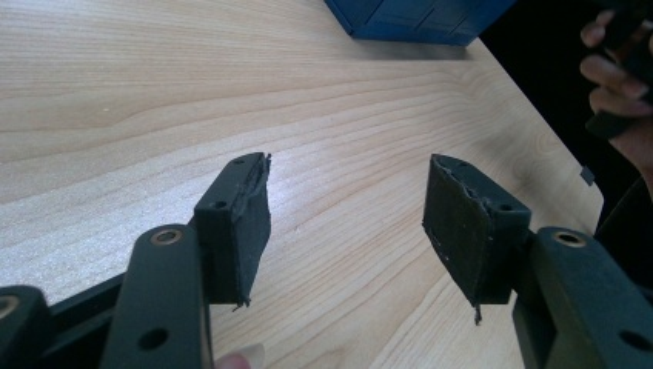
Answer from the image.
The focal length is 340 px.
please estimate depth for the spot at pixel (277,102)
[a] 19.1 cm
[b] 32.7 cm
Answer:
a
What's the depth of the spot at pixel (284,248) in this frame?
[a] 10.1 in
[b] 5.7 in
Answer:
b
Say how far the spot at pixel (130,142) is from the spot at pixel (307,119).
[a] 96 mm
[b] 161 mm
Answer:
a
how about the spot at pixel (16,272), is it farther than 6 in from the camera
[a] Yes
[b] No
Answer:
b
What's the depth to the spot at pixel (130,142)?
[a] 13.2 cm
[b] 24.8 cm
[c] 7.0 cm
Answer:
a
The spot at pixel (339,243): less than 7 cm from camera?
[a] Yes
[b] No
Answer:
b
